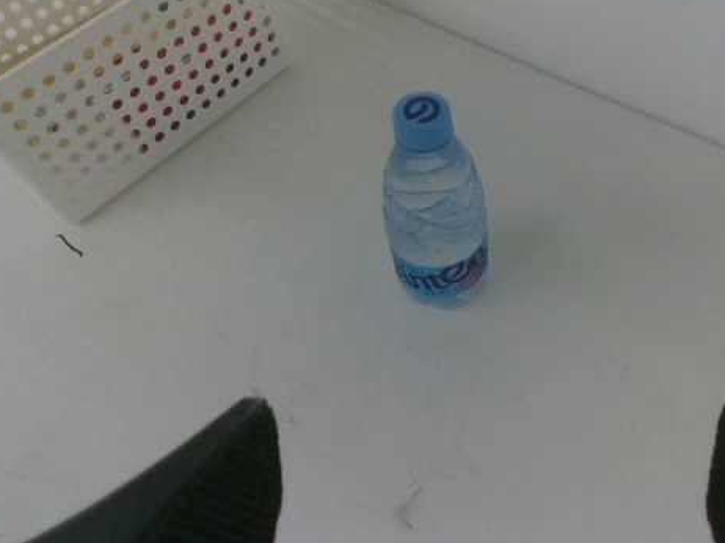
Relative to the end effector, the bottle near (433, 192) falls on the left.
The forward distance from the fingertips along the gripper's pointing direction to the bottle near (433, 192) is 287 millimeters.
